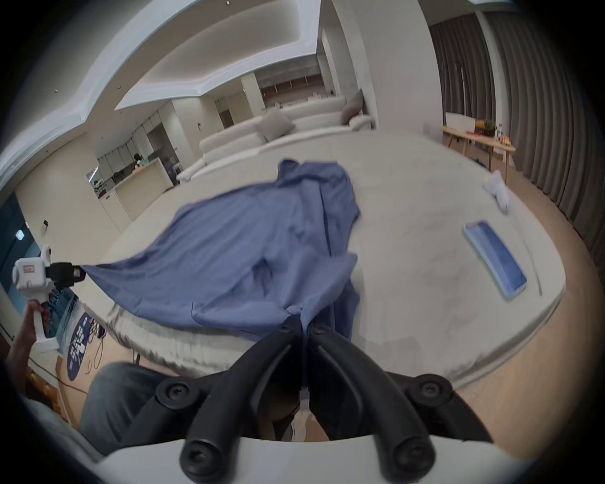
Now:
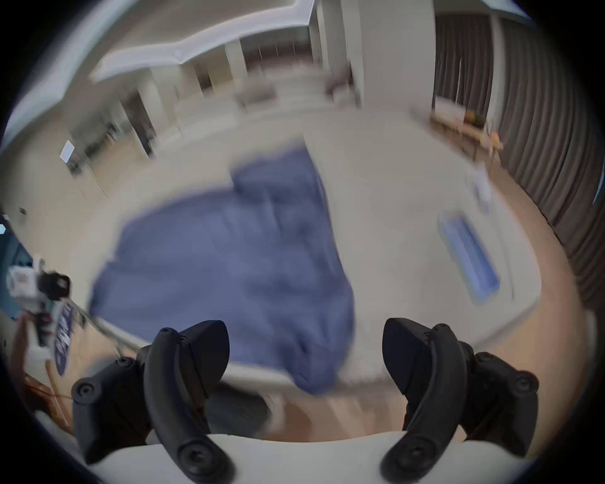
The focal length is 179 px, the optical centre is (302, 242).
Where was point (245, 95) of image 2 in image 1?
[264, 123]
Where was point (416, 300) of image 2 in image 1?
[449, 301]
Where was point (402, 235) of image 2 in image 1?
[430, 242]
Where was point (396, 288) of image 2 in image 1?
[430, 291]
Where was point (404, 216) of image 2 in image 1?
[430, 225]
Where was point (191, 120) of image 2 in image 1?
[214, 148]
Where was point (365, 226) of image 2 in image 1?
[395, 236]
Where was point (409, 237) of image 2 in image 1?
[437, 244]
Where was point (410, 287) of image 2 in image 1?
[442, 289]
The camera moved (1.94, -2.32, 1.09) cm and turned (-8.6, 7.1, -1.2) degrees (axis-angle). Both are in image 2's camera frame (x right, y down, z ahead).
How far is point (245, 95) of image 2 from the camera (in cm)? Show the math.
Match in image 1: (264, 123)
Lens distortion: too large to triangulate
Depth by eye ~ 169.6 cm
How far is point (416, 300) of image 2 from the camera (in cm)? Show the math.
Match in image 1: (449, 301)
Lens distortion: too large to triangulate
Depth by eye ~ 19.8 cm
